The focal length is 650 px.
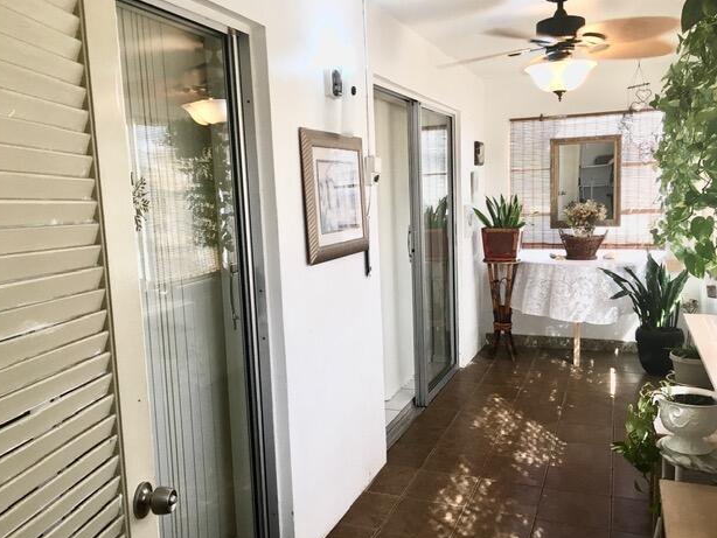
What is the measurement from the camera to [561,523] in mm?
2713

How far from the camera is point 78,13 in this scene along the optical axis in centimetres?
102

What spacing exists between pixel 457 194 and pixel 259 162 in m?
2.86

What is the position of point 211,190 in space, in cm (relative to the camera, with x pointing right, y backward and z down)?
(-47, -210, -25)

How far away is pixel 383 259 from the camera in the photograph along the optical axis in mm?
3949

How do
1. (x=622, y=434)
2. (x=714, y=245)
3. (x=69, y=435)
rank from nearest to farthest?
(x=69, y=435), (x=714, y=245), (x=622, y=434)

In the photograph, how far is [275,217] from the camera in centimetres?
225

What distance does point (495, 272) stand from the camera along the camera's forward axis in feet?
16.9

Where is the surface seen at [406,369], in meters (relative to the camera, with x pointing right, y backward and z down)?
(0.32, -4.32, 0.67)

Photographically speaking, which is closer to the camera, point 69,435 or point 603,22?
point 69,435

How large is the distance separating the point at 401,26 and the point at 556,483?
2538 millimetres

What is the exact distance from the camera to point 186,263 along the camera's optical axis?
6.46ft

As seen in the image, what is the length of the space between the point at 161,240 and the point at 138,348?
0.75 metres

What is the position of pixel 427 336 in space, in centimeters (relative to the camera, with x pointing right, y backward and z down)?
(47, -437, 46)

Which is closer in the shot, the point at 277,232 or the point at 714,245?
the point at 714,245

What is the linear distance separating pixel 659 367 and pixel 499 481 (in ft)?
7.17

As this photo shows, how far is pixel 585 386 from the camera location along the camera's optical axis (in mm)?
4497

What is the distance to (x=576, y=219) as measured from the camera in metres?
5.02

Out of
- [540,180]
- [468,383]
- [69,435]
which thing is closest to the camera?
[69,435]

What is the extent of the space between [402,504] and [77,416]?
7.14 feet

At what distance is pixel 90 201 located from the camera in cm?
104

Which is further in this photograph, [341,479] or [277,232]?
[341,479]

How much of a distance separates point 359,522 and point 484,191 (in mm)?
3516
